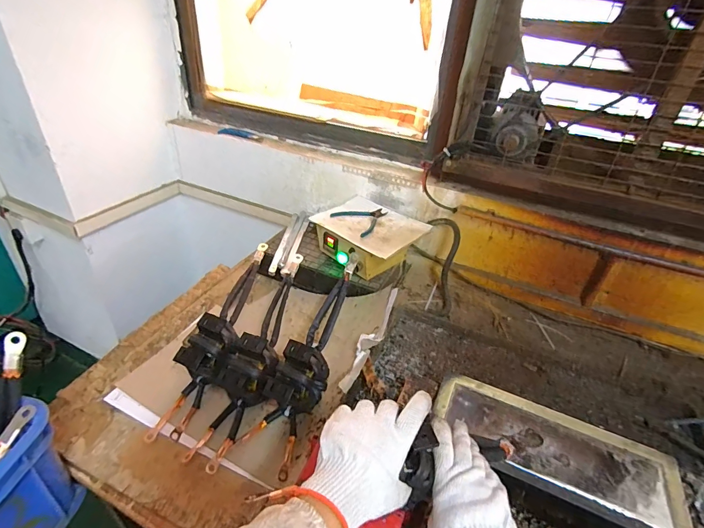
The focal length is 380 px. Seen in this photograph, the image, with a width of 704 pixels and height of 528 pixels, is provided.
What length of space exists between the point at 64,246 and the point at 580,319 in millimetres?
1549

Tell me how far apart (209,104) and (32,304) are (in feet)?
3.282

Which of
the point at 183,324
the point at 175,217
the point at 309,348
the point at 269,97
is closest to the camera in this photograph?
the point at 309,348

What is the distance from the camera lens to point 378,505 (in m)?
0.345

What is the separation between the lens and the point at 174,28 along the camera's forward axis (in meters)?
1.099

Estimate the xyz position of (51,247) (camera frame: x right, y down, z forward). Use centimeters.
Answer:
(-97.5, -5.3, 122.7)

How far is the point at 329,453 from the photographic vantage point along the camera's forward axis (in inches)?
14.48

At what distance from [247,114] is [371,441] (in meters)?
1.093

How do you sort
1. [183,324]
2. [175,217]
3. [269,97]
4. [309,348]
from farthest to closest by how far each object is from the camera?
[175,217] > [269,97] > [183,324] > [309,348]

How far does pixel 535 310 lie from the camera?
0.947 meters

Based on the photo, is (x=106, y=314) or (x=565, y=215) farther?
(x=106, y=314)

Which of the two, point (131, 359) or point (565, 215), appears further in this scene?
point (565, 215)

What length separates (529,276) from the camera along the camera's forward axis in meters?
0.958

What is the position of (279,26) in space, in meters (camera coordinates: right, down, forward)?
(-0.190, -0.623, 0.992)

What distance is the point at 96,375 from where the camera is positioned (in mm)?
700

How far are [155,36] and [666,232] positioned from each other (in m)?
1.401

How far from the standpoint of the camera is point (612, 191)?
0.798 metres

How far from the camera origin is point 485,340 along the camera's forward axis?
0.833 meters

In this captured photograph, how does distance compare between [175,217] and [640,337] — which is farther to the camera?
[175,217]

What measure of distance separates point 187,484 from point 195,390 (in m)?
0.161

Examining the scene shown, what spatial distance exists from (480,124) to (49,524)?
117.2cm

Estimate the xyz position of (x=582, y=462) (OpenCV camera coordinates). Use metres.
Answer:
(0.327, 0.282, 0.535)

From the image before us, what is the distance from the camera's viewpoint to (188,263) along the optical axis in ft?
4.930
